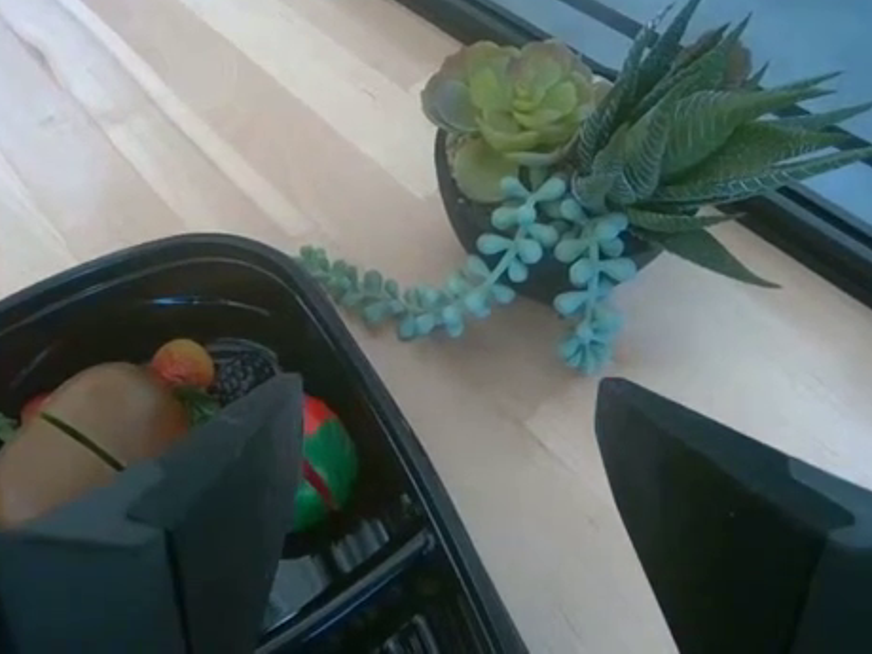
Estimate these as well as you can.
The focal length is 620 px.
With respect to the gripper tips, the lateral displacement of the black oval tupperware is 1.5 cm to the left.
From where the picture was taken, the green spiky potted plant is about 20.0 cm away.
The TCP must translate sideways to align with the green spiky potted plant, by 5.2 cm to the right.
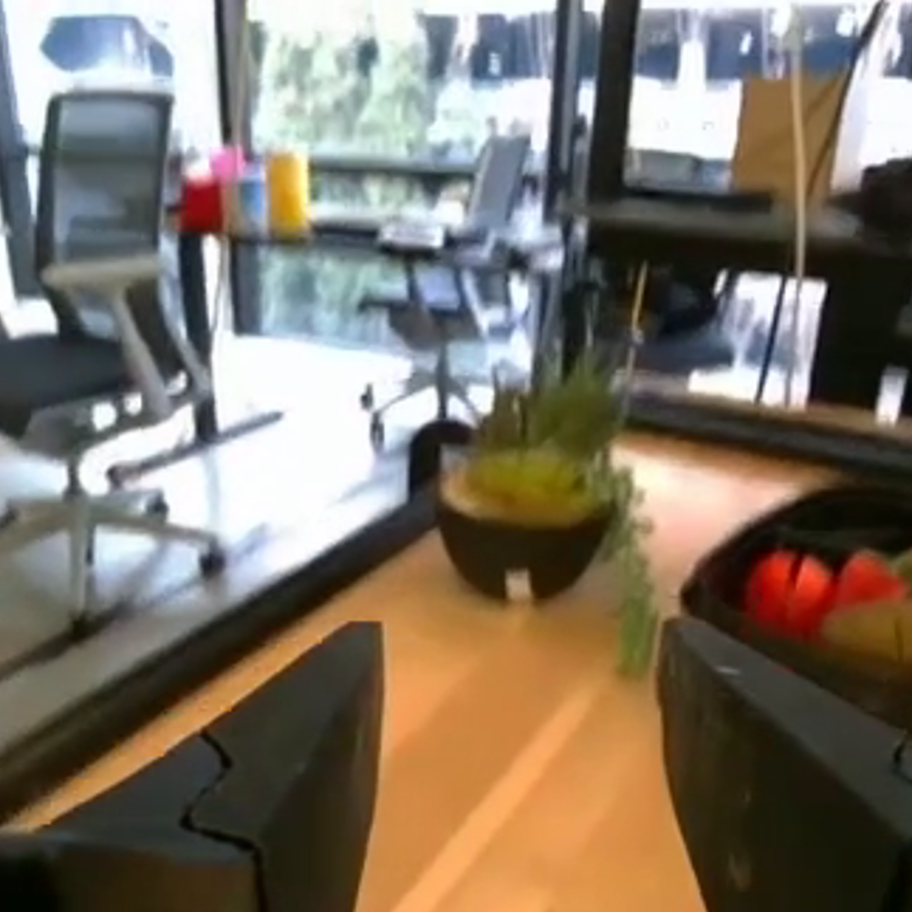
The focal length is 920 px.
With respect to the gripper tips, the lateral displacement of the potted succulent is 3.7 cm to the right.
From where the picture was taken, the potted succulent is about 47.4 cm away.
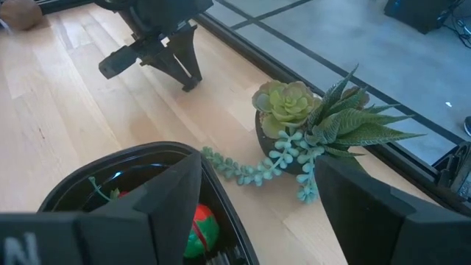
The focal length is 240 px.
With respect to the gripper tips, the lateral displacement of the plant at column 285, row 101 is 3.9 cm to the right.
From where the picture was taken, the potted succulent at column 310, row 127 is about 21.8 cm away.
